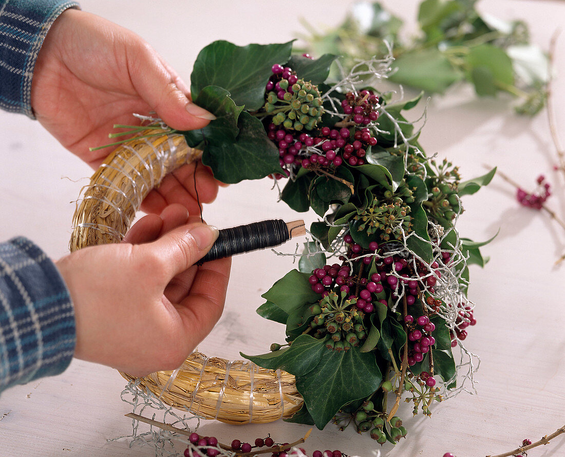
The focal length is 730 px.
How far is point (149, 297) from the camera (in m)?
0.477
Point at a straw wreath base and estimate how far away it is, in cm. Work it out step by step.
Location: (196, 370)
Opposite edges: (111, 156), (244, 422)
Apparent size = sqrt((244 - 111)**2 + (422 - 156)**2) = 297 px
Actual size ~ 21.6 cm
Distance = focal length * actual size / apparent size = 730 * 21.6 / 297 = 53.1 cm
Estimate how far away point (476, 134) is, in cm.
78.7
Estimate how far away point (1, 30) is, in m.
0.585
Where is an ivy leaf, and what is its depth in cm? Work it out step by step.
Location: (238, 69)
Opposite edges: (190, 76), (287, 60)
Apparent size = sqrt((287 - 190)**2 + (76 - 60)**2) = 98 px
Actual size ~ 7.7 cm
Distance = focal length * actual size / apparent size = 730 * 7.7 / 98 = 57.4 cm
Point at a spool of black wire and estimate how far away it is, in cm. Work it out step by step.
Location: (252, 238)
Opposite edges: (198, 263), (303, 223)
Apparent size = sqrt((303 - 198)**2 + (263 - 223)**2) = 112 px
Actual size ~ 8.5 cm
Distance = focal length * actual size / apparent size = 730 * 8.5 / 112 = 55.4 cm
